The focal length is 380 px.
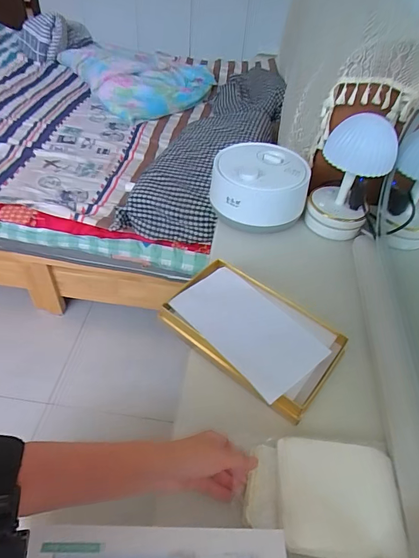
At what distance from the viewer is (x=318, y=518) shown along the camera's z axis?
1.463ft

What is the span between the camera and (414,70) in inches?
28.62

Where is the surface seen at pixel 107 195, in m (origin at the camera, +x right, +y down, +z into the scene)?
(-0.360, -0.293, 1.327)

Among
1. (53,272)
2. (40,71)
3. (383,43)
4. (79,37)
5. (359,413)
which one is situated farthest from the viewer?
(79,37)

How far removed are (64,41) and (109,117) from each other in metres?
0.913

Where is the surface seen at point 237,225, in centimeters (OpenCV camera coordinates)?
(6.2, -11.7, 82.5)

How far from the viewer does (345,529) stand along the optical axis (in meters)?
0.440

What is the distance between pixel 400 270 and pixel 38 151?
135.0 cm

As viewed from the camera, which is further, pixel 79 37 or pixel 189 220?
pixel 79 37

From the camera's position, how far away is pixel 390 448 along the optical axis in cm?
51.0

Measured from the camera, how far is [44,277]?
150.5cm

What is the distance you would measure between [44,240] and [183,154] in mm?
527

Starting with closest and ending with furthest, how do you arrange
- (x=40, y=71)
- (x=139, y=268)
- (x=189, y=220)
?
(x=189, y=220) → (x=139, y=268) → (x=40, y=71)

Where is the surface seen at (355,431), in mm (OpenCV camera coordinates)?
(206, 214, 530)

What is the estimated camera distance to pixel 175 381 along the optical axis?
1752 mm

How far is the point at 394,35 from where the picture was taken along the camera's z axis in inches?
28.91

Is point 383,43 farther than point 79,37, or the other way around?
point 79,37

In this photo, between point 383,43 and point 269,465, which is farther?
point 383,43

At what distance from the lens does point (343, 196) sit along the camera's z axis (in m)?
0.829

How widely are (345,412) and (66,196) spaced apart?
1.126m

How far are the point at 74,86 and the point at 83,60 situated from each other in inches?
7.59

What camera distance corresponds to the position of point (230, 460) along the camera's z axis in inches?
16.35

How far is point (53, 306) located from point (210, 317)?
119.6 cm
